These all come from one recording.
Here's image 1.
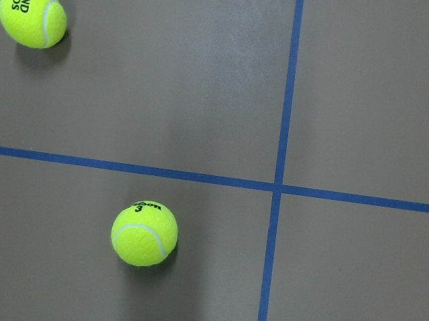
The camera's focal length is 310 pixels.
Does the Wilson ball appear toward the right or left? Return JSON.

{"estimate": "left"}

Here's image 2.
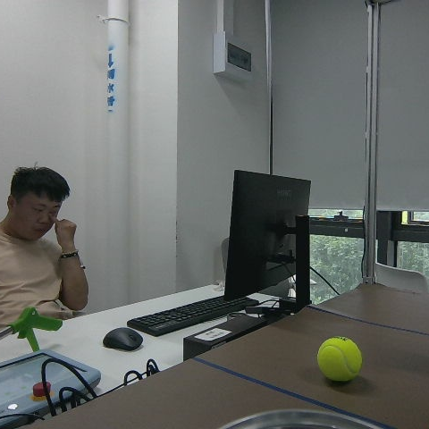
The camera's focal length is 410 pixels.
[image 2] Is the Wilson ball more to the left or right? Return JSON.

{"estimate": "right"}

